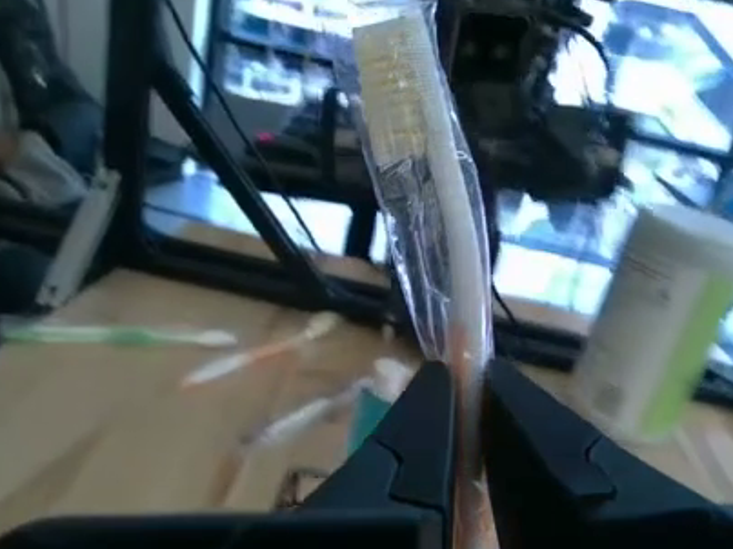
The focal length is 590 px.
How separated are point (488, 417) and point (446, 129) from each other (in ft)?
0.175

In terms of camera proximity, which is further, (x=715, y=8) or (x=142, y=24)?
(x=715, y=8)

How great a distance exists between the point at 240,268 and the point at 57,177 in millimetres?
927

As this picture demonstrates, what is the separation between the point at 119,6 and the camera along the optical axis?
56.8 cm

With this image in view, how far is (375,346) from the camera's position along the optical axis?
2.025ft

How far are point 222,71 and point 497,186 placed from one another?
3.766 m

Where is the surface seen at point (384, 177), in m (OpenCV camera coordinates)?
(0.004, -0.019, 0.113)

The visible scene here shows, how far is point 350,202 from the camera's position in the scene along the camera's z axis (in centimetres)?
97.4

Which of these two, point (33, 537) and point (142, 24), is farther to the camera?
point (142, 24)

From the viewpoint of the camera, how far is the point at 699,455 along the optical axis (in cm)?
53.7

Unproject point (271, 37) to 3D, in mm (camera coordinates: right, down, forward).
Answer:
(-563, -1434, 3613)

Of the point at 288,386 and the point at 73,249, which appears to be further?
the point at 73,249

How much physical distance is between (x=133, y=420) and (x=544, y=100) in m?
0.365

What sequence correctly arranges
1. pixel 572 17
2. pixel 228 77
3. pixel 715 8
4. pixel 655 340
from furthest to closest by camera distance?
pixel 228 77
pixel 715 8
pixel 655 340
pixel 572 17

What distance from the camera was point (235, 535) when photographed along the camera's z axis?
0.035 metres

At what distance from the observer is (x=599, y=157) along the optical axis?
32.8 cm

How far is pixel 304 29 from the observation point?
11.647ft

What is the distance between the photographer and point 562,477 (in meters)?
0.062

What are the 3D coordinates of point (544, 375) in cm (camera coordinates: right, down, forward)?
(19.5, 11.0, 62.6)

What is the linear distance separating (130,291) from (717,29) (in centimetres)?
366.6

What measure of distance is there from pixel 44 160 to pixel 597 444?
155.2cm

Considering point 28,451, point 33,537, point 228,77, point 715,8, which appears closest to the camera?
point 33,537

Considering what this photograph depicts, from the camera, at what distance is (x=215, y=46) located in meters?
3.706
